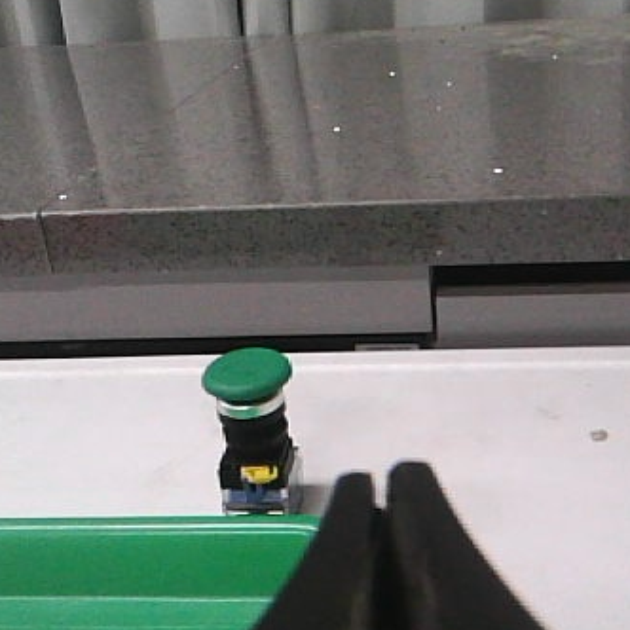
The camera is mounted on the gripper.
Input: In the real world, how wide is the green button? Round it.
Output: approx. 0.04 metres
Input: Compute the depth of the green button in camera coordinates. Round it.
Output: approx. 0.39 metres
